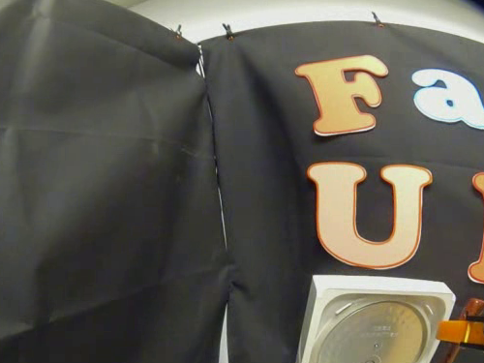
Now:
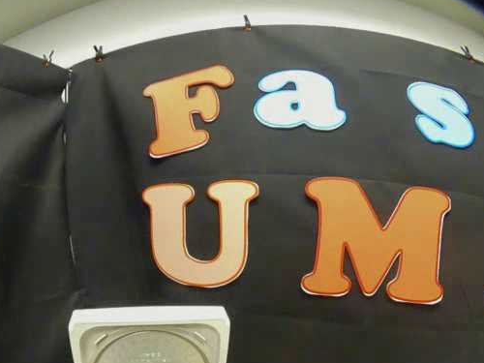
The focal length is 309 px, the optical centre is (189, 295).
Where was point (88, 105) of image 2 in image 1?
[231, 80]
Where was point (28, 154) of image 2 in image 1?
[180, 120]
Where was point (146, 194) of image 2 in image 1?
[312, 170]
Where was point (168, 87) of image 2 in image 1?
[323, 69]
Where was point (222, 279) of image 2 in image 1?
[393, 261]
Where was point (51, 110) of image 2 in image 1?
[192, 81]
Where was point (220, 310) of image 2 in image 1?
[444, 285]
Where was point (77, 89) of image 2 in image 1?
[215, 64]
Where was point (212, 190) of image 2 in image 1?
[386, 172]
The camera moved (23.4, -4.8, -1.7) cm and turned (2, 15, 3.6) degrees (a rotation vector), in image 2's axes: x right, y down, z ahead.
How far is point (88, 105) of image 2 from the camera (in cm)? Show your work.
Match in image 1: (231, 80)
Lens distortion: too large to triangulate
Estimated depth ≈ 86.2 cm
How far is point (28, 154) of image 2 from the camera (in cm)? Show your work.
Match in image 1: (180, 120)
Lens distortion: too large to triangulate
Estimated depth ≈ 76.5 cm
